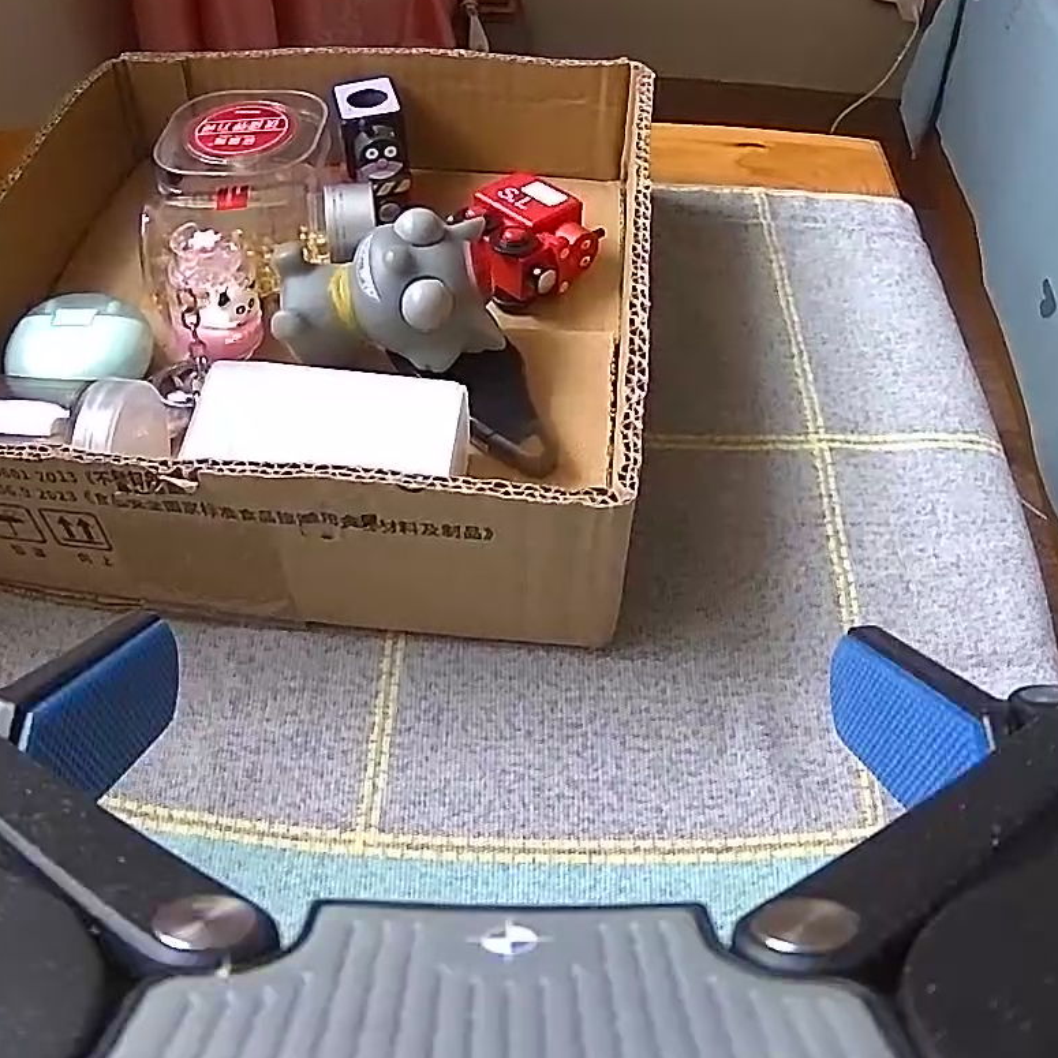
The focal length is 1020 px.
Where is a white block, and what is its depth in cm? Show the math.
Location: (287, 414)
Edges: (195, 409), (468, 425)
Size in the image = √((468 − 195)² + (425 − 409)²) = 273 px
True size ≈ 8.6 cm
Distance from the camera = focal length × true size ÷ size in the image = 1020 × 8.6 ÷ 273 = 32.1 cm
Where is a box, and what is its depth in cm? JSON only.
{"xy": [492, 556], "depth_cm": 27.3}
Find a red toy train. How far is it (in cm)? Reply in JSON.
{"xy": [530, 249], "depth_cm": 38.1}
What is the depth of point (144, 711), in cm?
11.7
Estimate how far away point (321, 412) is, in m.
0.306
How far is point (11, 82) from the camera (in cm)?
64.8
